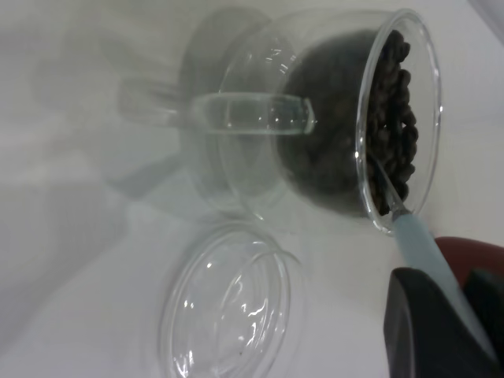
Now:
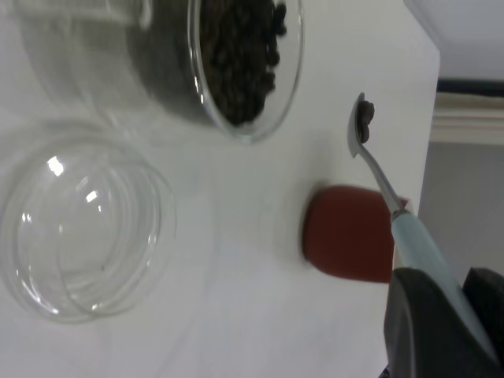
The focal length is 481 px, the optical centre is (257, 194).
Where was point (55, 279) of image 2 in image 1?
[200, 367]
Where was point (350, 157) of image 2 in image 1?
[450, 204]
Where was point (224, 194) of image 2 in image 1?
[338, 260]
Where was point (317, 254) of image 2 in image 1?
hidden
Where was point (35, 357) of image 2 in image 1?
out of view
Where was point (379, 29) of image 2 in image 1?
[474, 71]
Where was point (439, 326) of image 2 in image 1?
on the gripper
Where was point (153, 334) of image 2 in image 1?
out of view
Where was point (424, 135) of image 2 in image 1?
out of view
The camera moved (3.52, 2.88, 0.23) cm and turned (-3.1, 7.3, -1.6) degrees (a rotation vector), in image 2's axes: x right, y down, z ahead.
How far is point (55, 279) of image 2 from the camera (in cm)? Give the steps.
In image 1: (200, 367)
Lens distortion: small
With the camera's turn undone = (200, 367) rotated by (3.1, -7.3, 1.6) degrees = (134, 339)
Parallax in x = 134 - 55 = 79 px
Pixels from centre = 134 - 257 = -123 px
Depth = (focal length * move right - pixels from centre * move ahead) / parallax = (481 * 3.52 - (-123) * 0.23) / 79 = (1693.12 - (-28.29)) / 79 = 1721.41 / 79 = 21.8 cm
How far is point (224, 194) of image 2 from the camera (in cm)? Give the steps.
In image 1: (338, 260)
Lens distortion: small
With the camera's turn undone = (338, 260) rotated by (3.1, -7.3, 1.6) degrees = (274, 234)
Parallax in x = 274 - 224 = 50 px
Pixels from centre = 274 - 257 = 17 px
Depth = (focal length * move right - pixels from centre * move ahead) / parallax = (481 * 3.52 - 17 * 0.23) / 50 = (1693.12 - 3.91) / 50 = 1689.21 / 50 = 33.8 cm
